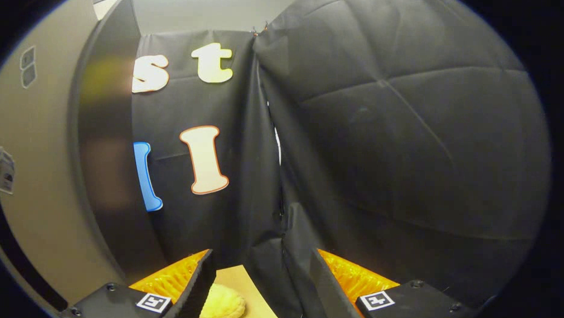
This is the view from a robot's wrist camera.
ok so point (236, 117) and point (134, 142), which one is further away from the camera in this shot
Point (236, 117).
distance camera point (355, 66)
44.4 cm.
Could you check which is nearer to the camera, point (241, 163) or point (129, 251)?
Point (129, 251).
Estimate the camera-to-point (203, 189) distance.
73.1 cm.
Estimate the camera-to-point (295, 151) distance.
76.4 cm.
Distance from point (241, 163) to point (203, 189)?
21.5 cm.
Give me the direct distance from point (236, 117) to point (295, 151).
32.1 cm.
